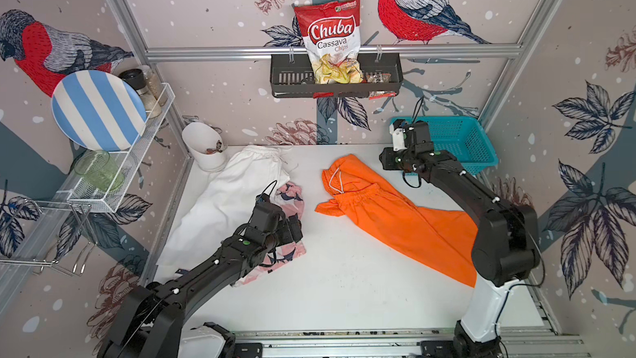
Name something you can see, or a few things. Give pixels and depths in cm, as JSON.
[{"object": "white ceramic cup", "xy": [206, 145], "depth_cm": 113.2}, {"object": "red Chuba chips bag", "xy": [330, 31], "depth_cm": 81.0}, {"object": "green glass bowl", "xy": [97, 166], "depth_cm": 70.4}, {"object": "small snack packet", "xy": [372, 77], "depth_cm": 92.4}, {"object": "dark lid spice jar", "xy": [137, 78], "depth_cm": 80.4}, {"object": "blue white striped plate", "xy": [98, 110], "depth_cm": 73.2}]
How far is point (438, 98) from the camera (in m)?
1.152
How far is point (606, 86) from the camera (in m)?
0.692
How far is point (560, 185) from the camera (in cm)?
82.5
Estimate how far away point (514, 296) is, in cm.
84.6
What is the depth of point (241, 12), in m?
0.883
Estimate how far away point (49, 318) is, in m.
0.633
